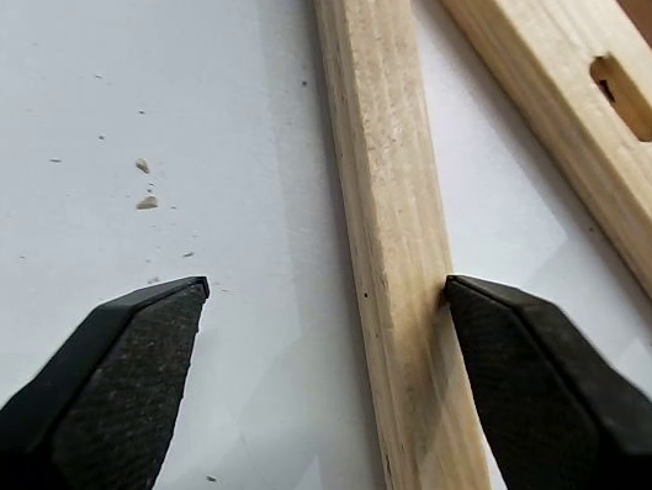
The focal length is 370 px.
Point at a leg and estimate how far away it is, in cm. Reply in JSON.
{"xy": [396, 249], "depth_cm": 10.4}
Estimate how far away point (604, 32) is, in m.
0.11
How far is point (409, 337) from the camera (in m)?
0.10
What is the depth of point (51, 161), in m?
0.12
